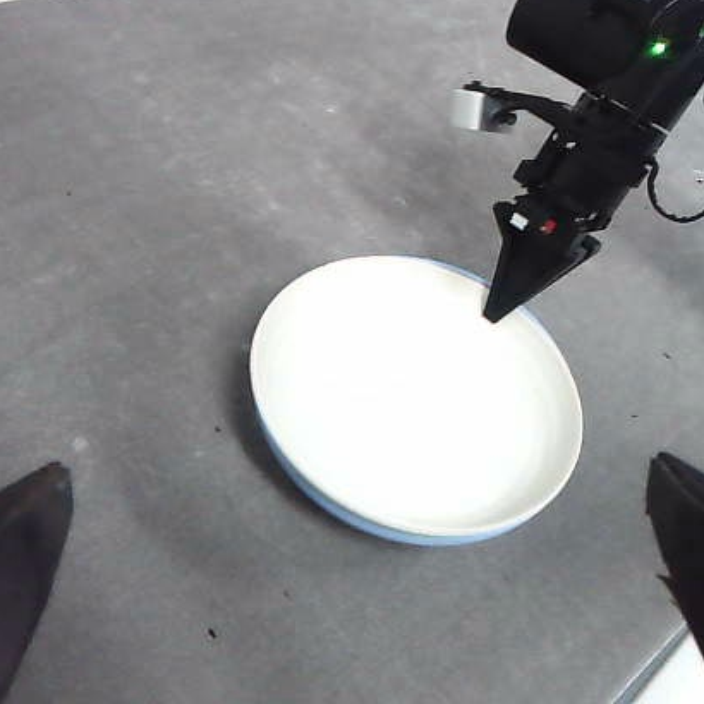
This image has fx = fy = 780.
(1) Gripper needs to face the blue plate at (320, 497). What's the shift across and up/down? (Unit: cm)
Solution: Left 2.5 centimeters and down 18.5 centimeters.
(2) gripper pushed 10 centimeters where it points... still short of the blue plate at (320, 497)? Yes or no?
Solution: Yes.
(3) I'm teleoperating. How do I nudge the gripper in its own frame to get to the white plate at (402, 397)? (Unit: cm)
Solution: Right 2.4 centimeters, down 16.5 centimeters and forward 33.5 centimeters.
